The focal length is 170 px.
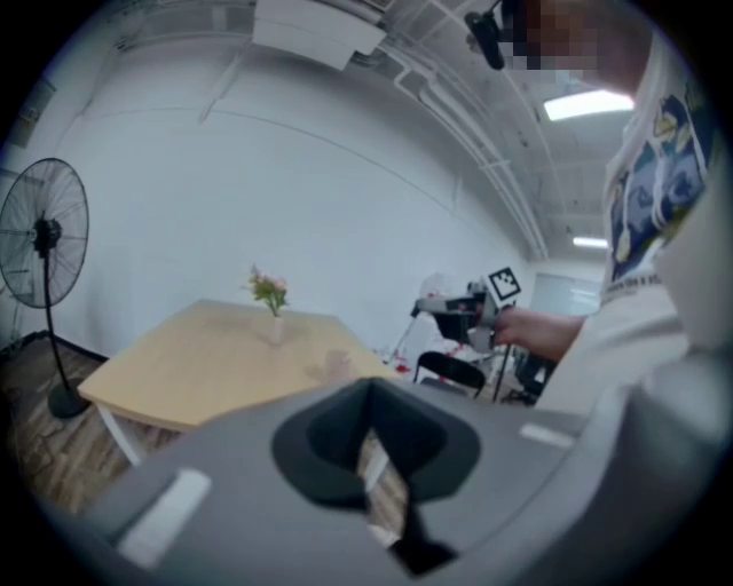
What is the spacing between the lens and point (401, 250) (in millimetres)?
1611

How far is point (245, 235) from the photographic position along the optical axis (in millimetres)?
1020

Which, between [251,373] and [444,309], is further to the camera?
[251,373]

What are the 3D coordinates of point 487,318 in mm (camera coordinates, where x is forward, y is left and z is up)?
(249, -194, -42)

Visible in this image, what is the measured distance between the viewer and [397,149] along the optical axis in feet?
4.699

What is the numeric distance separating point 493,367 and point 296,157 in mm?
3448

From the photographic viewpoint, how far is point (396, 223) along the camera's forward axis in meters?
1.547

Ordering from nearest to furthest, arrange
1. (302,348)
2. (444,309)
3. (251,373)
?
(444,309)
(251,373)
(302,348)

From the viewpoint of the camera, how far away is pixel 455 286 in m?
2.070

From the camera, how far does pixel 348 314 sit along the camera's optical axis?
1.455 m

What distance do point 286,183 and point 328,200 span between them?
1.106ft

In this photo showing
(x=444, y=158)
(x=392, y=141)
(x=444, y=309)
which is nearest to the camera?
(x=444, y=309)

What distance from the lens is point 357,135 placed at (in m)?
1.238

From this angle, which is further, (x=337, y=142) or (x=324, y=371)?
(x=337, y=142)

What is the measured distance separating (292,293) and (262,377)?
33.49 inches

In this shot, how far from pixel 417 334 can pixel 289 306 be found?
1.240m

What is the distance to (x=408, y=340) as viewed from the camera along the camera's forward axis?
179.4cm

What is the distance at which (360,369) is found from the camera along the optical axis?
0.660 m

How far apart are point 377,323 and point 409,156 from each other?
174.9 cm

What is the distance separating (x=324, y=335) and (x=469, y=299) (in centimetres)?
79.7

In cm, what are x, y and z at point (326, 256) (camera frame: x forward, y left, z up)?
(130.6, 32.0, 28.1)

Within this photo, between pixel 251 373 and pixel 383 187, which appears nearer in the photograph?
pixel 251 373

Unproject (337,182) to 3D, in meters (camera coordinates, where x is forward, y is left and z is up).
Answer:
(1.244, 0.249, 0.891)
